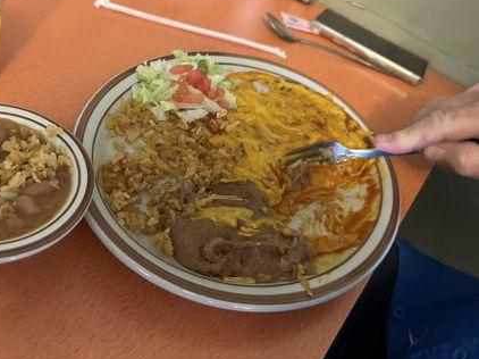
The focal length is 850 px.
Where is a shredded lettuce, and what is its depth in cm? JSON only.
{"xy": [167, 83], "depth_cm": 76.6}
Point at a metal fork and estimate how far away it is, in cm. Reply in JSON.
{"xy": [333, 153], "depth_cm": 73.9}
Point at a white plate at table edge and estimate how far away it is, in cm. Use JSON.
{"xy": [215, 286], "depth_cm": 59.8}
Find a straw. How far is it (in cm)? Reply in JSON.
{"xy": [185, 26], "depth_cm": 88.9}
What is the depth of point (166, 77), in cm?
77.1
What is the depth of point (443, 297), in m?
0.804
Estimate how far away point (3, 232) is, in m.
0.558
